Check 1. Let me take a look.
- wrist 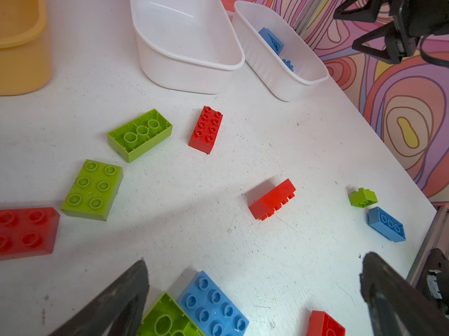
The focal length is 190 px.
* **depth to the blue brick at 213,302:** 17.2 cm
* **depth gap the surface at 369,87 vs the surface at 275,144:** 23.3 cm
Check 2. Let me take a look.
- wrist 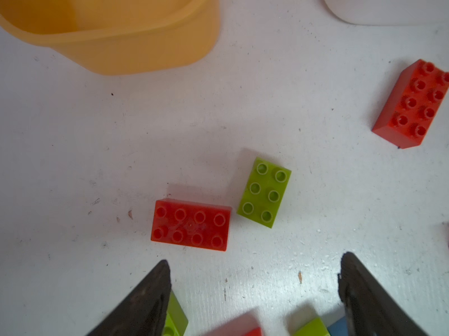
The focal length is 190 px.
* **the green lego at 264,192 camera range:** 15.5 cm
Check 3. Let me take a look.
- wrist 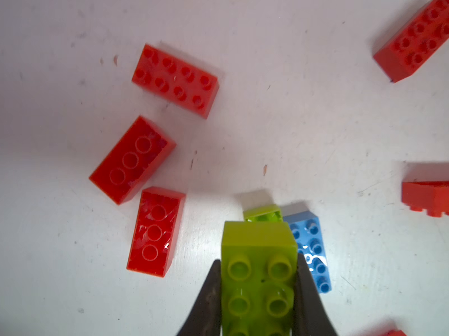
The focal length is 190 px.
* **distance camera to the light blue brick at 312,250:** 15.4 cm
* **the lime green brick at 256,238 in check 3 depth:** 8.1 cm
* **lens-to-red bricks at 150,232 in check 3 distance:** 16.1 cm
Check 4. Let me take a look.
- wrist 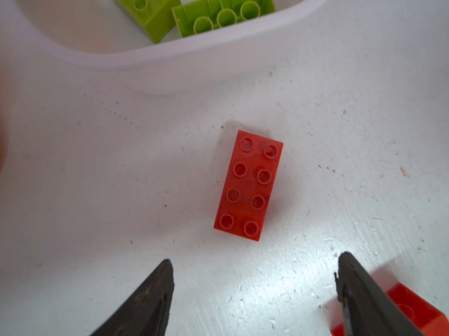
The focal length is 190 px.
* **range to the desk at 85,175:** 15.3 cm
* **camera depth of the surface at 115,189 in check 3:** 16.0 cm
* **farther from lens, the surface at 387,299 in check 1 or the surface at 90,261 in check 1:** The surface at 90,261 in check 1
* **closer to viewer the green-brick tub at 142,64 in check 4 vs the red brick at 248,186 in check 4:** The green-brick tub
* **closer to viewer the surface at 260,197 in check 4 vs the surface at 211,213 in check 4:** The surface at 260,197 in check 4
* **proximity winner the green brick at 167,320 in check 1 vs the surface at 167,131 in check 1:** The green brick at 167,320 in check 1
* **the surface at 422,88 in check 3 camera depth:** 16.4 cm
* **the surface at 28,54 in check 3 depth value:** 18.0 cm
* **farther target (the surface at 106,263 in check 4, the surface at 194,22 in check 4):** The surface at 106,263 in check 4
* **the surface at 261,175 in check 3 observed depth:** 17.6 cm
